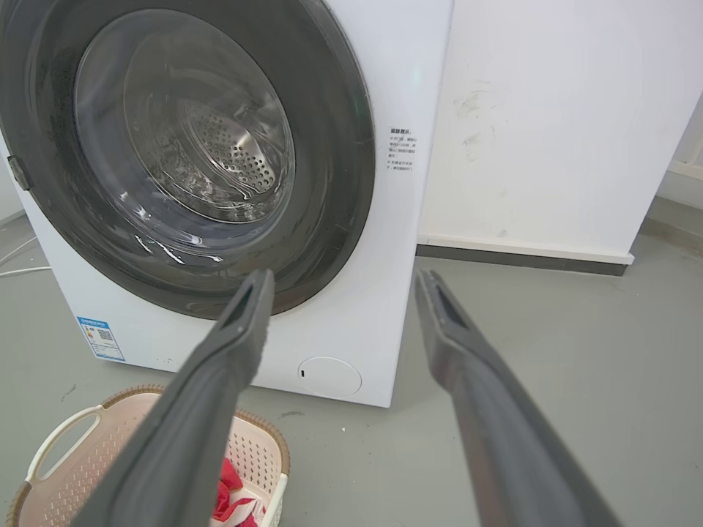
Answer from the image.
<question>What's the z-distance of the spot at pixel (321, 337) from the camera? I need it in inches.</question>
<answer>23.2 in</answer>
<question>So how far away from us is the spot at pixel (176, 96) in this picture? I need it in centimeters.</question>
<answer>45.9 cm</answer>
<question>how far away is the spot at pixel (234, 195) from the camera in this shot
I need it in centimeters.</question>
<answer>53.6 cm</answer>
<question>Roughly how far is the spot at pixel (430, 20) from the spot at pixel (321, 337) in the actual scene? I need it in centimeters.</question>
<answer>44.8 cm</answer>
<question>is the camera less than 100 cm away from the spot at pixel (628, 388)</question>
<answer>yes</answer>
